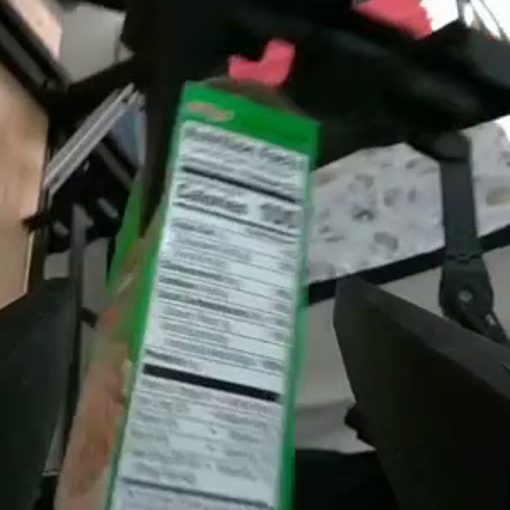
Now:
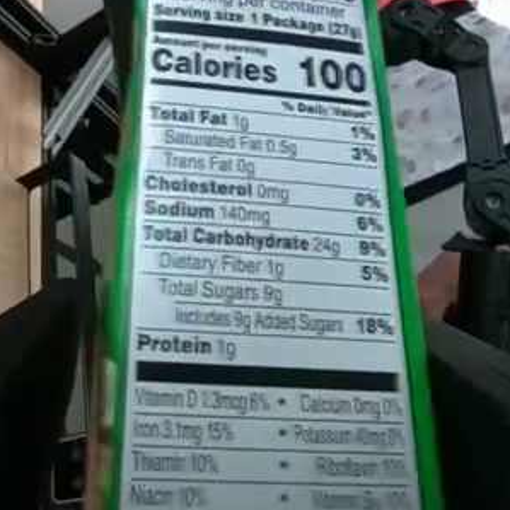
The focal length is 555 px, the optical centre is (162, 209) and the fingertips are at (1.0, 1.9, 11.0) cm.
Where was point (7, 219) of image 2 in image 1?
[7, 256]
